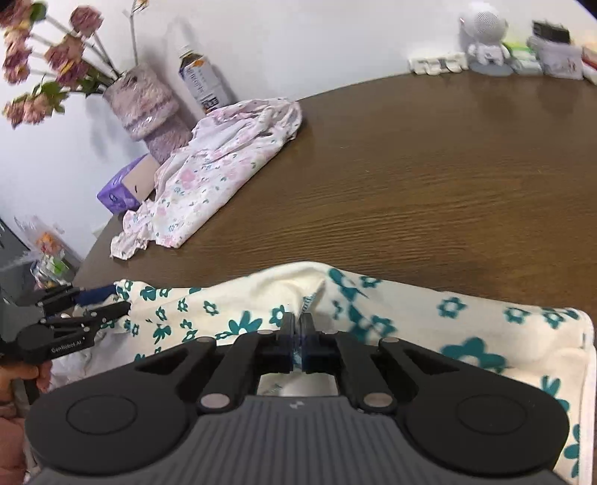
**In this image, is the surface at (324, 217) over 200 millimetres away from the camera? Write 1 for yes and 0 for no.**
1

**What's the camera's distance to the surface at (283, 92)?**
495 millimetres

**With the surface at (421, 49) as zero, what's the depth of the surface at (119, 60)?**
69 millimetres

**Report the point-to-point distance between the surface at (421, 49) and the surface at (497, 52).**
141 millimetres

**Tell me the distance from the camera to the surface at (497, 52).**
275 millimetres

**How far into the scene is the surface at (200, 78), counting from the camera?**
428 millimetres

